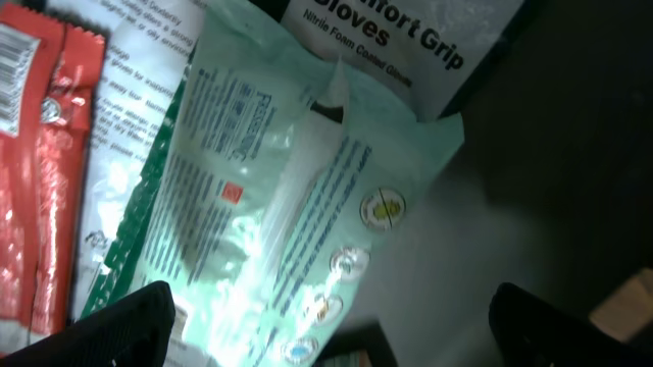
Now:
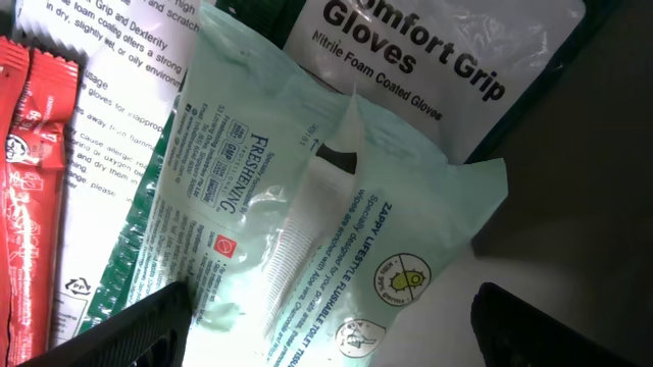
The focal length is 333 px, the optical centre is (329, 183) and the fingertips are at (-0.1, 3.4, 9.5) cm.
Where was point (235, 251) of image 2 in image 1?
[241, 196]
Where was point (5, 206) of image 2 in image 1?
[39, 161]
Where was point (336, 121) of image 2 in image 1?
[325, 82]
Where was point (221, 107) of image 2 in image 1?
[231, 70]
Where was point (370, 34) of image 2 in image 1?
[351, 12]
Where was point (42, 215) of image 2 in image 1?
[69, 170]
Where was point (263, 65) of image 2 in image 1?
[264, 36]
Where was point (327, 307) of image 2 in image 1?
[322, 237]
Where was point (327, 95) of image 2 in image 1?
[317, 61]
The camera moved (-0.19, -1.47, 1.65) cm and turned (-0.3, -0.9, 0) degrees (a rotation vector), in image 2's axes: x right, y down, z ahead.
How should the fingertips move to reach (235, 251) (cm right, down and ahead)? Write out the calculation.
Same point in image 1: (241, 196)
Lens distortion: small
With the camera's turn undone = (241, 196) rotated by (0.3, 0.9, 0) degrees = (247, 194)
Disparity in y = 194 - 251 = -57 px
Pixels from centre = 194 - 183 = 11 px
Depth = (focal length * move down - pixels from centre * move ahead) / disparity = (333 * (-1.47) - 11 * 1.65) / (-57) = (-489.51 - 18.15) / (-57) = -507.66 / (-57) = 8.9 cm
Right of the camera = (x - centre x) * depth / focal length = (235 - 329) * 8.9 / 333 = -2.5 cm
Down from the camera = (y - centre y) * depth / focal length = (251 - 183) * 8.9 / 333 = 1.8 cm
From the fingertips = (right, down, depth) - fingertips = (-2.5, 1.8, 8.9) - (-0.1, 3.4, 9.5) = (-2.4, -1.6, -0.6) cm
Would closing now pinch that exact spot? maybe
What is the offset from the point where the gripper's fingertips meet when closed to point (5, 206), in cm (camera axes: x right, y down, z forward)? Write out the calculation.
Same point in image 1: (39, 161)
Lens distortion: small
With the camera's turn undone = (39, 161) rotated by (0.3, 0.9, 0) degrees = (48, 160)
Disparity in y = 160 - 206 = -46 px
Pixels from centre = 160 - 183 = -23 px
Depth = (focal length * move down - pixels from centre * move ahead) / disparity = (333 * (-1.47) - (-23) * 1.65) / (-46) = (-489.51 - (-37.95)) / (-46) = -451.56 / (-46) = 9.8 cm
Right of the camera = (x - centre x) * depth / focal length = (5 - 329) * 9.8 / 333 = -9.5 cm
Down from the camera = (y - centre y) * depth / focal length = (206 - 183) * 9.8 / 333 = 0.7 cm
From the fingertips = (right, down, depth) - fingertips = (-9.5, 0.7, 9.8) - (-0.1, 3.4, 9.5) = (-9.4, -2.7, 0.3) cm
Would closing now pinch that exact spot? no
